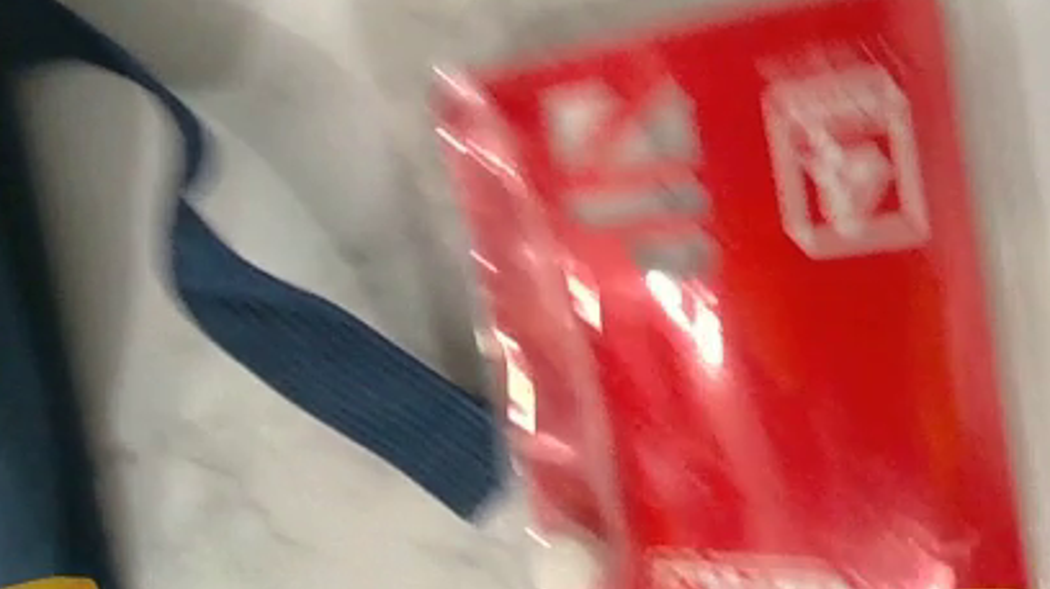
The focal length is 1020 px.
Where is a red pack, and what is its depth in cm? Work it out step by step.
Pixel: (719, 212)
Edge pixels: (532, 498), (1001, 398)
Span in pixels = √((1001 − 532)² + (498 − 398)²) = 480 px
Actual span ≈ 7.8 cm
Distance = focal length × actual span ÷ span in pixels = 1020 × 7.8 ÷ 480 = 16.6 cm
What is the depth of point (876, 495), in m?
0.147
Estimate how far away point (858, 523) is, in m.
0.149
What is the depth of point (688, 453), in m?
0.160
